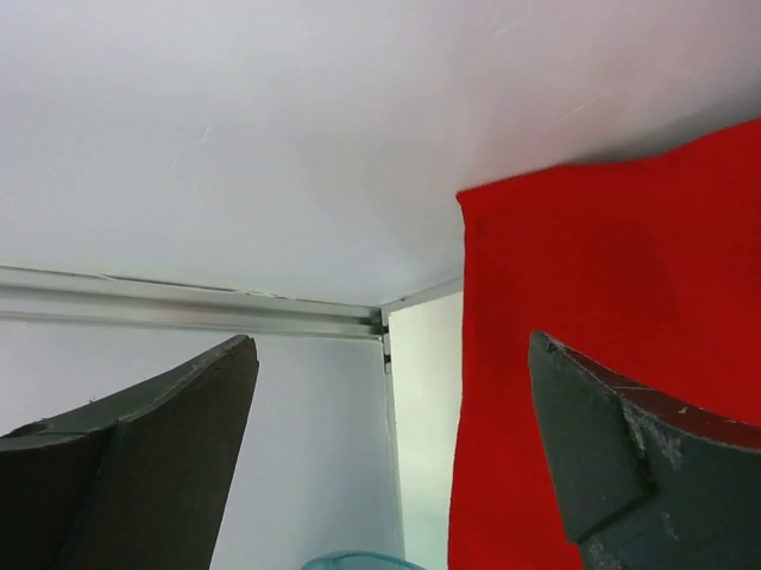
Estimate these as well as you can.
**Which way should the end effector shift to line up with the red cloth @ [630, 260], left or right?**
Right.

**Would a 50 mm advance of the TCP along its approach vector fall short of the red cloth @ [630, 260]? (yes/no)**
Yes.

